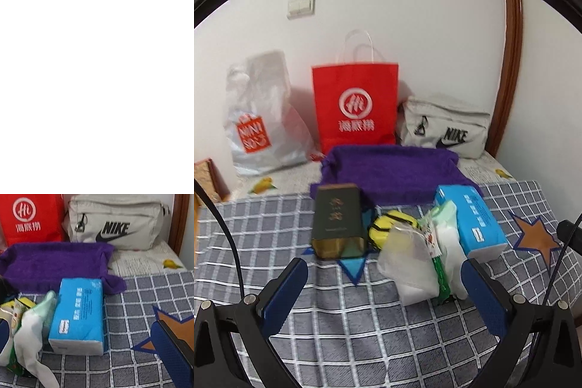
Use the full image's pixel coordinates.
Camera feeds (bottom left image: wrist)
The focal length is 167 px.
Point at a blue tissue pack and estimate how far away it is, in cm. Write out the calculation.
Position in the image: (79, 312)
Edge pixels: (53, 316), (104, 316)
Apparent size = 104 − 53 = 51 px
True size ≈ 8.9 cm
Depth = focal length × true size ÷ apparent size = 167 × 8.9 ÷ 51 = 29.1 cm
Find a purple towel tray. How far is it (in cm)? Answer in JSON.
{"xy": [55, 261], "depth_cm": 52.1}
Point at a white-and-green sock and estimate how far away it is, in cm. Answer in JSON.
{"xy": [36, 334], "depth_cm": 24.9}
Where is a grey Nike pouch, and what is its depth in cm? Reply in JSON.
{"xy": [117, 218], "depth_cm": 51.5}
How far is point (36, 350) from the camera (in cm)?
23.2
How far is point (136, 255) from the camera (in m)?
0.532
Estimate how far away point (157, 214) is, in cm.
52.1
